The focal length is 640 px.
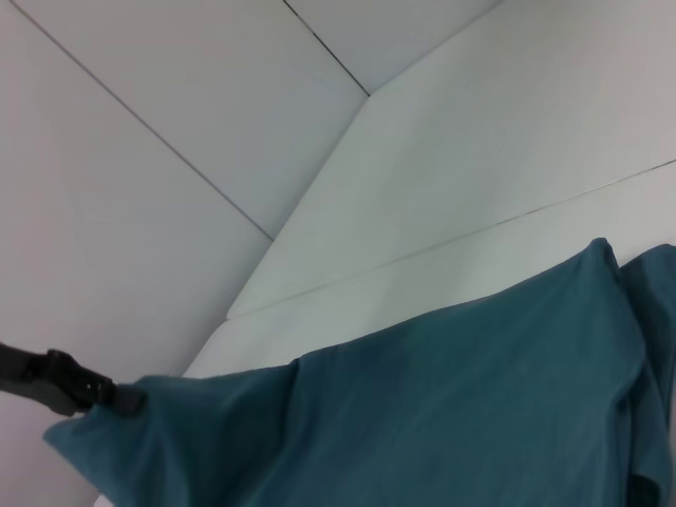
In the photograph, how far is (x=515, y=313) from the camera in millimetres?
445

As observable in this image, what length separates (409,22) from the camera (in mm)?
1147

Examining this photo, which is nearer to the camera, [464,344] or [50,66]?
[464,344]

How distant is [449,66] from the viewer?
105.0 centimetres

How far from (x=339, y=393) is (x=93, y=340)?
0.565 meters

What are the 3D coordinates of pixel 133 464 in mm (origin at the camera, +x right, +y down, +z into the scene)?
(-163, 160, 499)

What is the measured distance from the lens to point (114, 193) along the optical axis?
39.79 inches

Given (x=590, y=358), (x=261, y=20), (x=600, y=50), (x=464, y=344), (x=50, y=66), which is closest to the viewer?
(x=590, y=358)

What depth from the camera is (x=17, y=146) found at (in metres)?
0.945

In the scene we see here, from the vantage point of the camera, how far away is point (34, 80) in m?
0.965

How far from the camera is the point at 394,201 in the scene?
804mm

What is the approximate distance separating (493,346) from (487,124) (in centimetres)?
39.0

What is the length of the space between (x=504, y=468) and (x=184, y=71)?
92.4 centimetres

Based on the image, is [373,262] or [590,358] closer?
[590,358]

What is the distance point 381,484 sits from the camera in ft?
1.425

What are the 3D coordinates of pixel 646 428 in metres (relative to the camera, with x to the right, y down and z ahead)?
(0.143, 0.081, 0.306)

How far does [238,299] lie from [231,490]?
0.544m
